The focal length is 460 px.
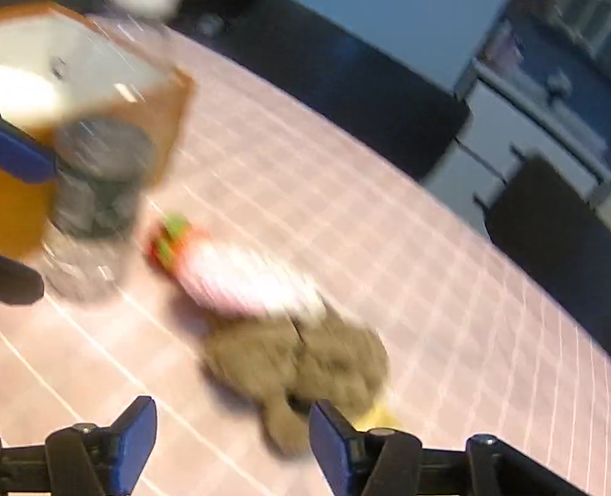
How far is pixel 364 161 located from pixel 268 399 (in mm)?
447

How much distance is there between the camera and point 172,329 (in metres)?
0.325

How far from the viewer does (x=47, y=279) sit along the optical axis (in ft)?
0.962

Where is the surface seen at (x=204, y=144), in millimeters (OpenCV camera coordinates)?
(-112, -119, 518)

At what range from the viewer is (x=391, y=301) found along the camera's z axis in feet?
1.519

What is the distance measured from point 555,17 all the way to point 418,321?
216.1 cm

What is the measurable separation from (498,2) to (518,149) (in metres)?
0.608

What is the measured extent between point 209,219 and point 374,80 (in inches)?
16.31

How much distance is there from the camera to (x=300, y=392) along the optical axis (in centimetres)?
28.9

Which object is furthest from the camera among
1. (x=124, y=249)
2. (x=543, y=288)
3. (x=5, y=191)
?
(x=543, y=288)

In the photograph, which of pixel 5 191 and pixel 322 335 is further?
pixel 322 335

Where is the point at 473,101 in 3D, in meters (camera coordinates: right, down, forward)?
(0.704, -0.610, 1.802)

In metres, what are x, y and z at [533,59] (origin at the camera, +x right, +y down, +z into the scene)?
(1.144, -0.939, 1.988)

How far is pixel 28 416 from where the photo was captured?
0.760 feet

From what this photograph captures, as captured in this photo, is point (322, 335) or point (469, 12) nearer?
point (322, 335)

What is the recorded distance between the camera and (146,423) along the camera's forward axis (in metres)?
0.107

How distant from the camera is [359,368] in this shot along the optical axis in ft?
1.033

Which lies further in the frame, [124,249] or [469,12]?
[469,12]

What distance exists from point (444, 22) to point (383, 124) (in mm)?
1247

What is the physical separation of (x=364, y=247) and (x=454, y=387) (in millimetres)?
176

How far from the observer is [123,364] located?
0.287 metres

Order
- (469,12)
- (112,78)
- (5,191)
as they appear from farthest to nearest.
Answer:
(469,12) > (5,191) > (112,78)

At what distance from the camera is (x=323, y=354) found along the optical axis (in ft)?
0.998
